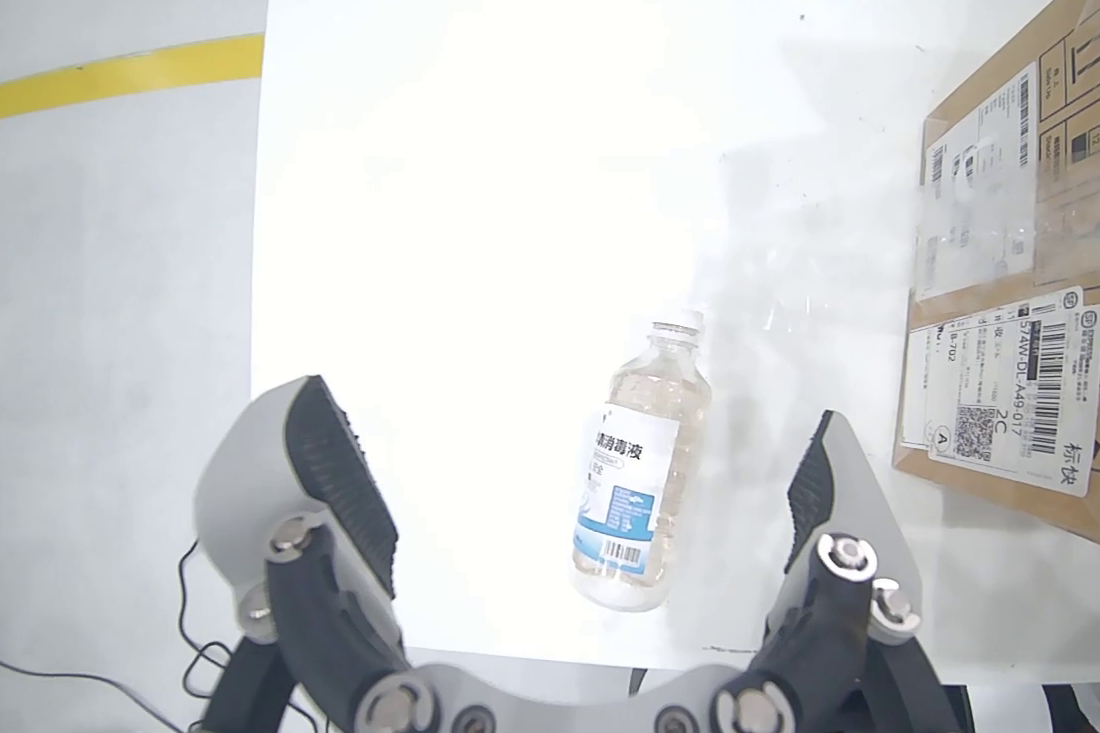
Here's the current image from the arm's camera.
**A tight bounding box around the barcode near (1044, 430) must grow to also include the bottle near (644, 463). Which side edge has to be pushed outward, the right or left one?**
left

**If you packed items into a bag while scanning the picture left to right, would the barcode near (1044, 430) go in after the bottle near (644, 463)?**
yes

